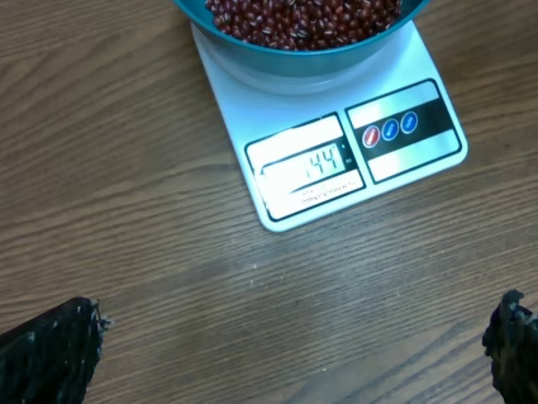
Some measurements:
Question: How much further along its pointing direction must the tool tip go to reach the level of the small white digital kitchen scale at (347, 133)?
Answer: about 194 mm

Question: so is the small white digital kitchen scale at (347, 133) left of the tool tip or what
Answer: no

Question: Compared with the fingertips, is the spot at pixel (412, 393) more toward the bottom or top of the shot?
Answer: bottom

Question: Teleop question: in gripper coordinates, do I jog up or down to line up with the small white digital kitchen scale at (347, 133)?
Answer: down

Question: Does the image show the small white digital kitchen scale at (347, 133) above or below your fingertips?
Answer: above

